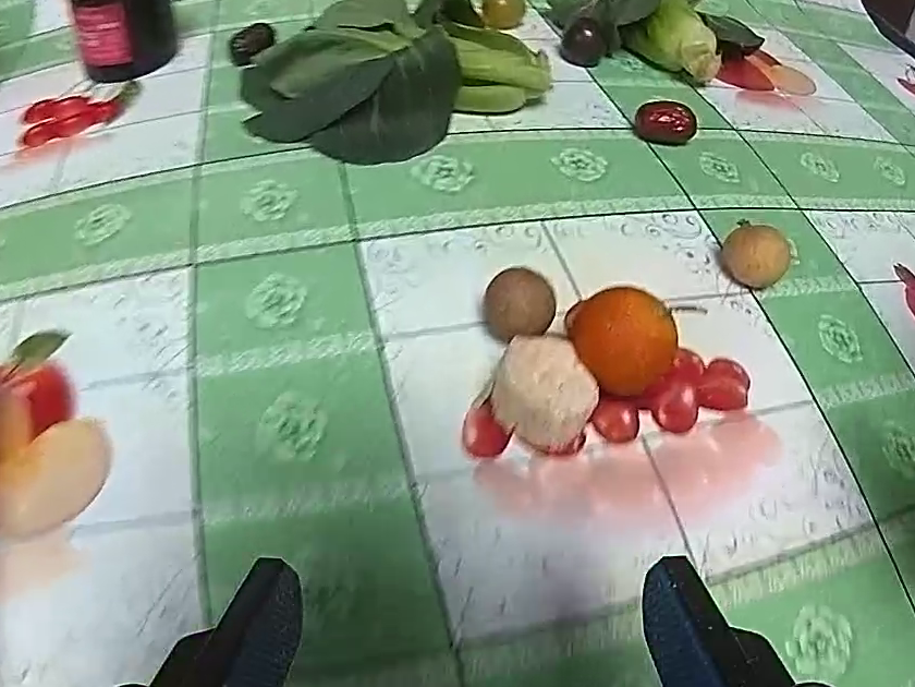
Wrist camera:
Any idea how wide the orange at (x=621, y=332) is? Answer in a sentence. From the image, the width of the orange at (x=621, y=332) is estimated at 29 mm.
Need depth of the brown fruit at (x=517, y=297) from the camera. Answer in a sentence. From the viewpoint of this photo, the brown fruit at (x=517, y=297) is 193 mm away.
